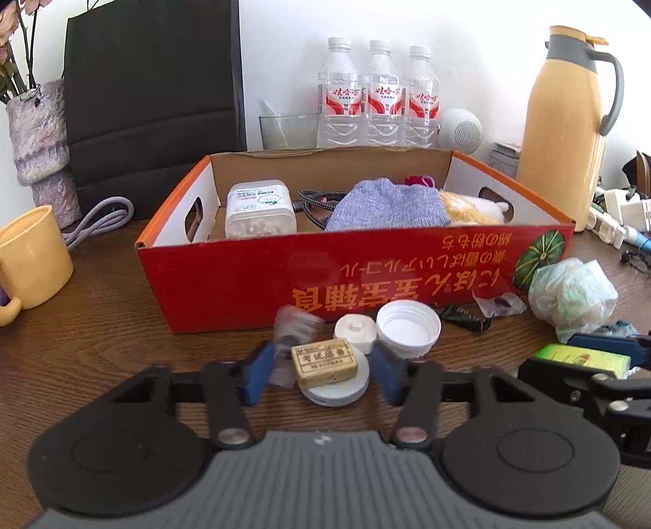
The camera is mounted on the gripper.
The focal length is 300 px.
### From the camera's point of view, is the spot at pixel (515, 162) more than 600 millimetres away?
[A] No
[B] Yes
[A]

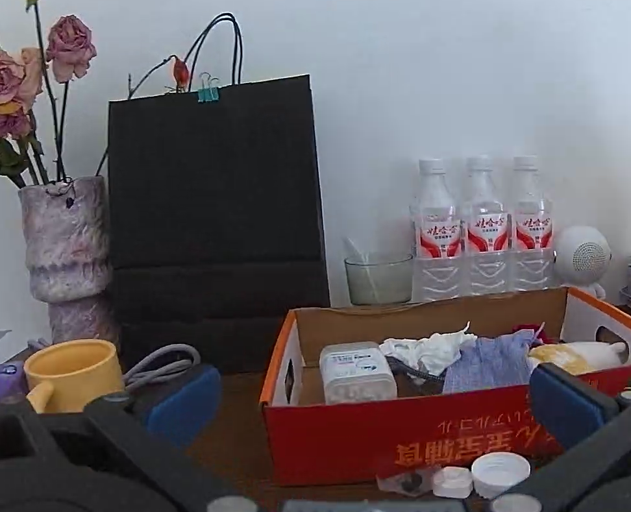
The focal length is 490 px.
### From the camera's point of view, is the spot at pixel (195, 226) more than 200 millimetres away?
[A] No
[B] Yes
[B]

